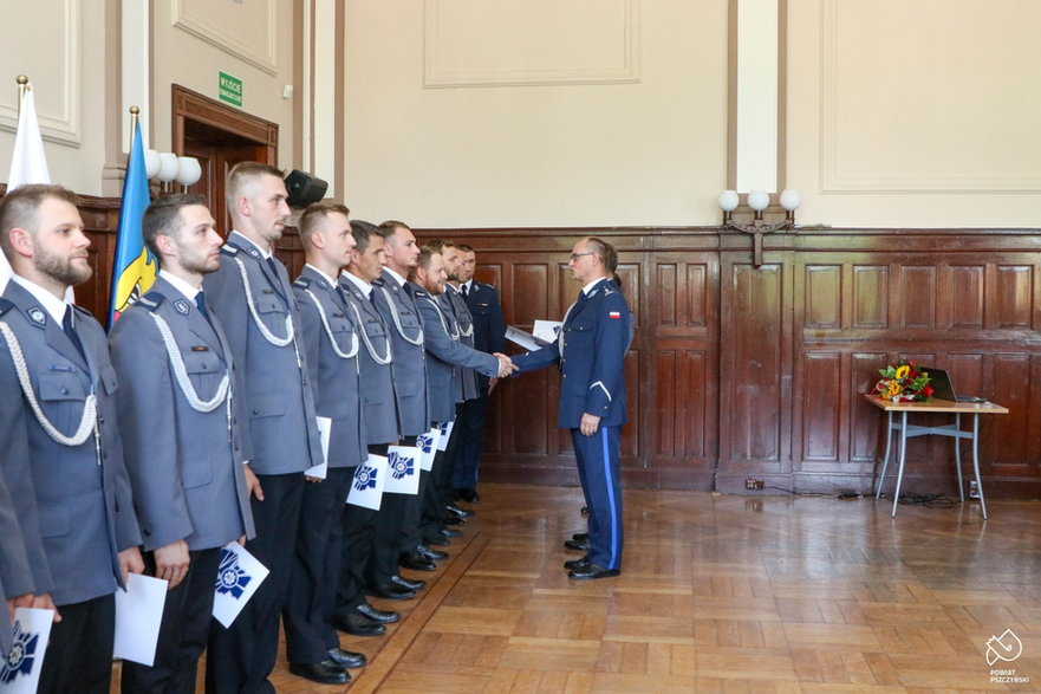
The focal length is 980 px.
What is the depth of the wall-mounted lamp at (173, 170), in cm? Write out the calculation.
Opposite edges: (145, 166), (201, 175)
Physical size ≈ 30.5 cm
Apparent size = sqrt((201 - 145)^2 + (175 - 166)^2) = 57 px
Depth = focal length * physical size / apparent size = 980 * 30.5 / 57 = 524.4 cm
